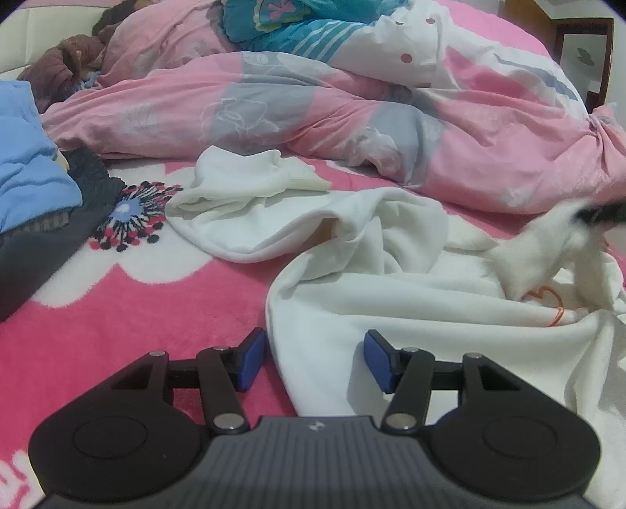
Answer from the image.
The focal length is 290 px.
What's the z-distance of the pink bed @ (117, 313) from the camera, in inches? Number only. 5.8
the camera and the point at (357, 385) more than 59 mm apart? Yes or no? yes
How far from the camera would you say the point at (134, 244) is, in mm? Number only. 206
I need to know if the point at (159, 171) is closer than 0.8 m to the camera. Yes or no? yes
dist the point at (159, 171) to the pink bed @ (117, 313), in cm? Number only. 23.1
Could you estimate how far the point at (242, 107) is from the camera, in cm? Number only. 34.9
